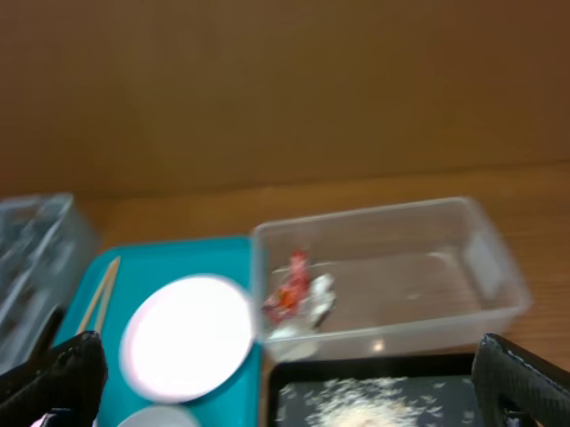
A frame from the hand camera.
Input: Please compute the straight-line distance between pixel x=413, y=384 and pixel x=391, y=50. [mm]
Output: about 464 millimetres
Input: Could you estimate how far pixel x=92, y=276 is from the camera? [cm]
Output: about 65.3 centimetres
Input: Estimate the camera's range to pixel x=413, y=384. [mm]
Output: about 465 millimetres
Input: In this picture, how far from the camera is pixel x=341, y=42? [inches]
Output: about 22.1 inches
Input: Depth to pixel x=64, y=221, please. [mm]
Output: about 634 millimetres
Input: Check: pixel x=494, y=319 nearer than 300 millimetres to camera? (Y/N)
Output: N
